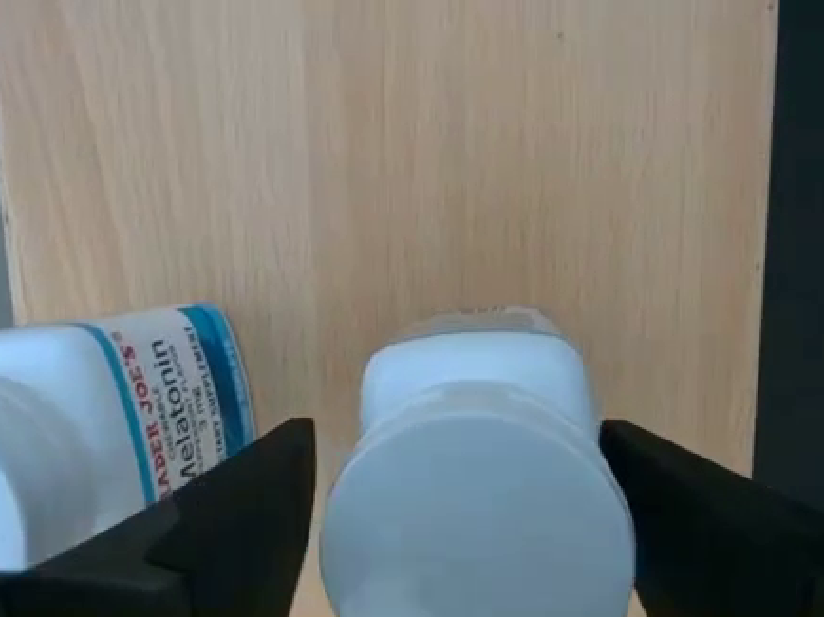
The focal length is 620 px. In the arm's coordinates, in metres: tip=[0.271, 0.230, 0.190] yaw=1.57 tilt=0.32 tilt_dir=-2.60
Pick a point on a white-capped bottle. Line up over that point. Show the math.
White-capped bottle: pixel (477, 504)
Going straight down, the gripper lands at: (462, 454)
Gap right in the picture ≈ 0.004 m
Gap up in the picture ≈ 0.004 m
Picture right, in the arm's axes = (cos(yaw), sin(yaw)) = (cos(1.57), sin(1.57)) = (0.001, 1.000)
Picture up, in the arm's axes = (-sin(yaw), cos(yaw)) = (-1.000, 0.001)
Move = gap right * picture right + gap up * picture up = 0.004 * (0.001, 1.000) + 0.004 * (-1.000, 0.001) = (-0.004, 0.004) m
Target = tip + move = (0.271, 0.230) + (-0.004, 0.004) = (0.267, 0.234) m
Length of the move = sqrt((-0.004)^2 + 0.004^2) = 0.006 m
Lined up already (within 0.02 m)? 0.006 < 0.02, so yes
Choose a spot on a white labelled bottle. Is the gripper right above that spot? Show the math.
White labelled bottle: pixel (21, 437)
Going straight down, the gripper lands at: (462, 454)
Gap right in the picture ≈ -0.062 m
Gap up in the picture ≈ 0.008 m
Picture right, in the arm's axes = (cos(yaw), sin(yaw)) = (cos(1.57), sin(1.57)) = (0.001, 1.000)
Picture up, in the arm's axes = (-sin(yaw), cos(yaw)) = (-1.000, 0.001)
Move = gap right * picture right + gap up * picture up = -0.062 * (0.001, 1.000) + 0.008 * (-1.000, 0.001) = (-0.008, -0.062) m
Target = tip + move = (0.271, 0.230) + (-0.008, -0.062) = (0.263, 0.168) m
Length of the move = sqrt((-0.008)^2 + (-0.062)^2) = 0.063 m
Lined up (within 0.02 m)? 0.063 >= 0.02, so no
